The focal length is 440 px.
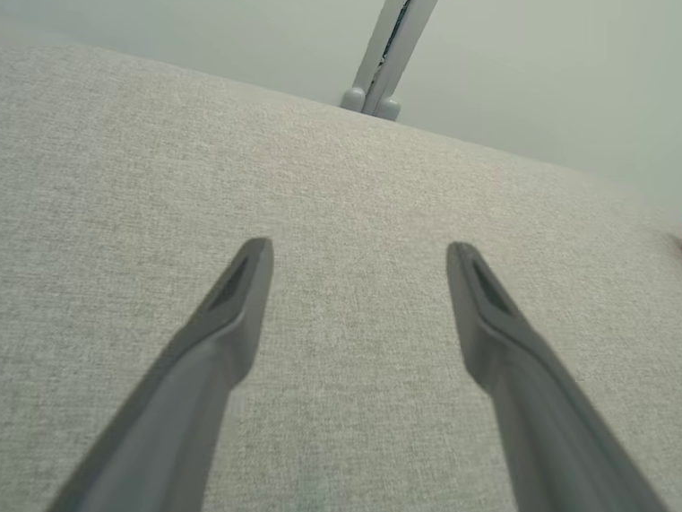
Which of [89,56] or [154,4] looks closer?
[89,56]

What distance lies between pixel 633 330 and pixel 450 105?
608 millimetres

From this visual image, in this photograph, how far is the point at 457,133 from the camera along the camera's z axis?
0.840 metres

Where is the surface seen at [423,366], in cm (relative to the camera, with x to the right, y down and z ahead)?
(3.9, 5.1, 20.7)

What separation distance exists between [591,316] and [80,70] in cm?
36.9

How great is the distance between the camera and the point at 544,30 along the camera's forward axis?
0.709 m

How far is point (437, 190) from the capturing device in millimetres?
321

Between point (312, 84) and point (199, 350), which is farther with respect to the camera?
point (312, 84)

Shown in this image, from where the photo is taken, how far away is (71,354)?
0.156 metres

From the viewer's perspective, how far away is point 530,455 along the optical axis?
6.5 centimetres

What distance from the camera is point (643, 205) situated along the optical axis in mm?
473

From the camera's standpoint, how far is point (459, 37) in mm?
704

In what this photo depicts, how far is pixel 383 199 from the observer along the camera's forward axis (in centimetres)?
28.7

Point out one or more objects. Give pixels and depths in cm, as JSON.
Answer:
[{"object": "grey post", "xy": [400, 22], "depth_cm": 67.6}]

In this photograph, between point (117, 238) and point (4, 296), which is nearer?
point (4, 296)

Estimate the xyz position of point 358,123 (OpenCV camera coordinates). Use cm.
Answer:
(1.5, -11.6, 37.3)

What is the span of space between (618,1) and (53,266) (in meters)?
0.886
